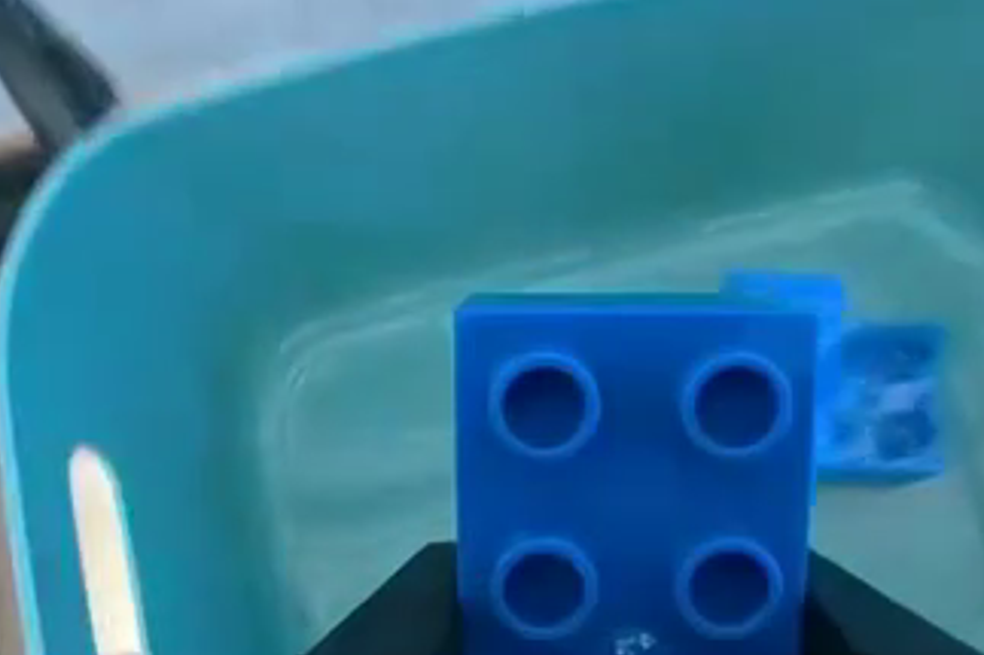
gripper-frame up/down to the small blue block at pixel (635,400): 30 millimetres up
